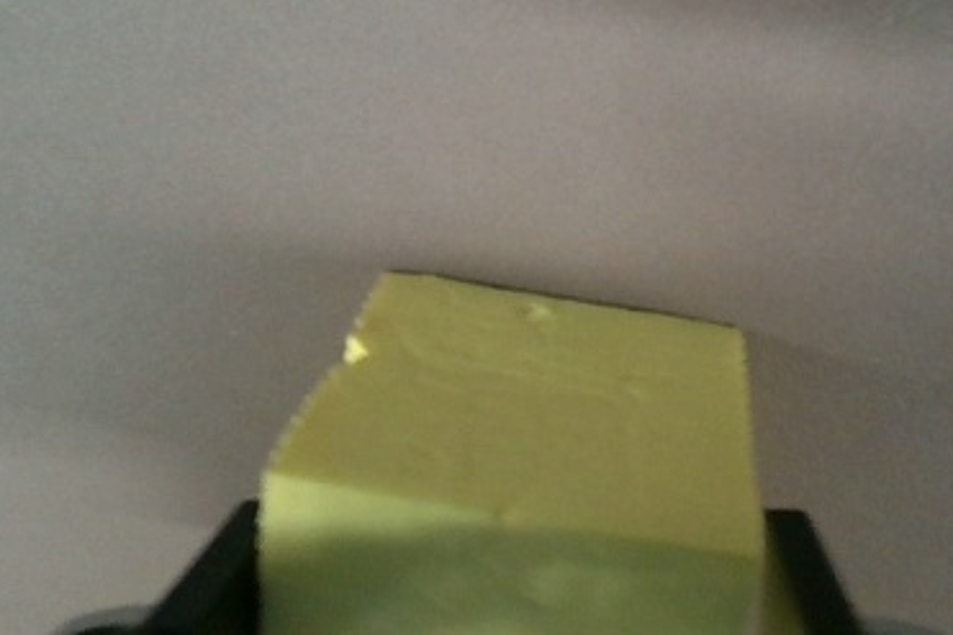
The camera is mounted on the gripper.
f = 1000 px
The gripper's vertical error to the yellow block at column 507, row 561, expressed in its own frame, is 2.1cm up.
